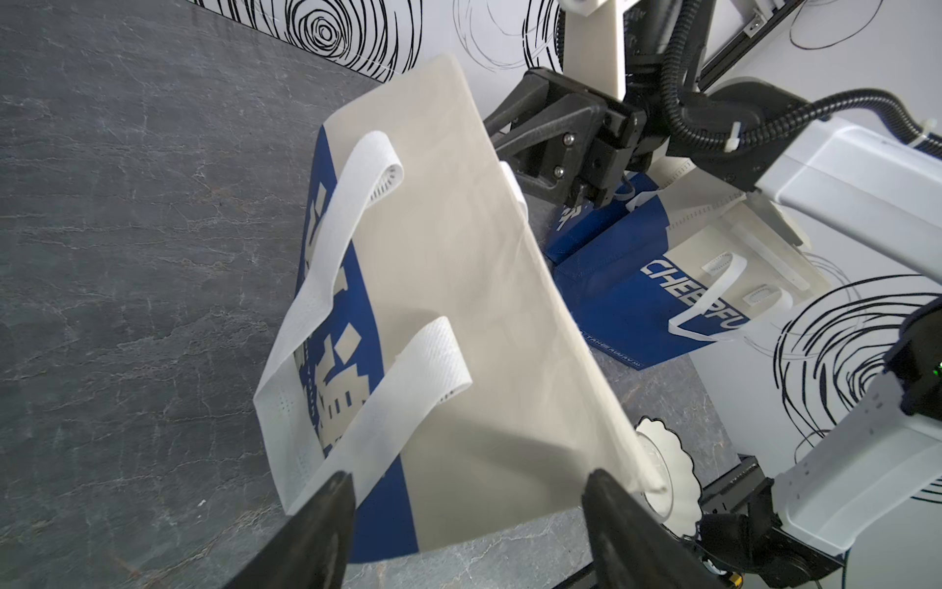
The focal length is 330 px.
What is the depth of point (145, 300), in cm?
26.4
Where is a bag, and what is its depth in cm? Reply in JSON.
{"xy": [446, 311], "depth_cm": 12.0}
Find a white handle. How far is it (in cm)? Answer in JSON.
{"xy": [427, 375], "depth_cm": 10.6}
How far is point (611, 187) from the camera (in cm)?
24.1
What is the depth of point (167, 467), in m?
0.229
